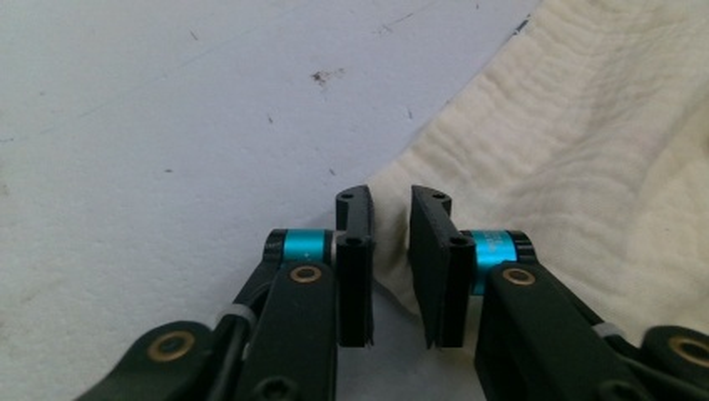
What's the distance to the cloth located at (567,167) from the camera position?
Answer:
I'd estimate 11.0cm.
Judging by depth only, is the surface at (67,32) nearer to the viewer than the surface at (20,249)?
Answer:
nope
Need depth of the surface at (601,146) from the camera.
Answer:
Roughly 11.6cm.
